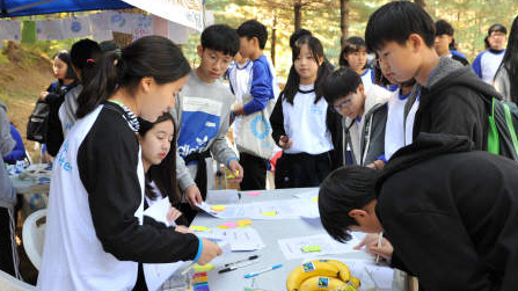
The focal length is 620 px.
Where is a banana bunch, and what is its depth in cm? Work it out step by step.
Location: (319, 277)
Endpoints: (287, 282), (350, 273)
Size in pixels = √((350 - 287)² + (282 - 273)²) = 64 px
Physical size ≈ 20.6 cm
Depth = focal length · physical size / size in pixels = 620 · 20.6 / 64 = 199.6 cm
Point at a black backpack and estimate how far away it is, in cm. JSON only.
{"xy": [511, 132], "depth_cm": 212.3}
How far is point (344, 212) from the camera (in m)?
1.820
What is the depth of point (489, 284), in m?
1.641
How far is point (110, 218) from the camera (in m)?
1.763
